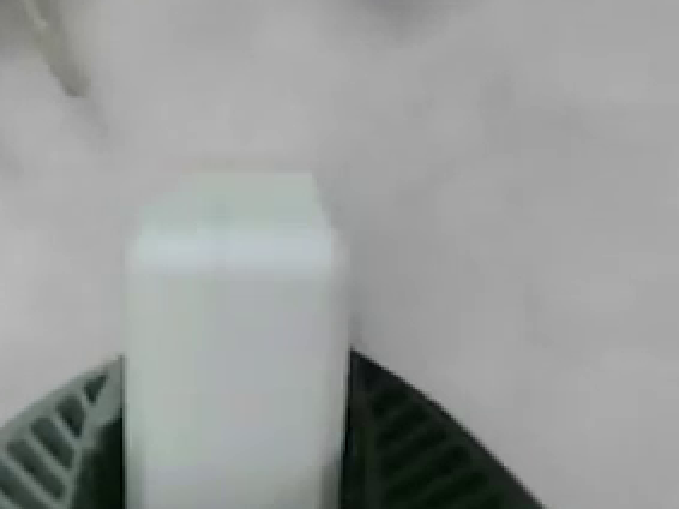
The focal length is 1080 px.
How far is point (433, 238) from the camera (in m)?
0.135
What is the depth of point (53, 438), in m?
0.111
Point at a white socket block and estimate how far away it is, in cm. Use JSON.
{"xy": [238, 258], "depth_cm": 10.0}
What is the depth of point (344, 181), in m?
0.134
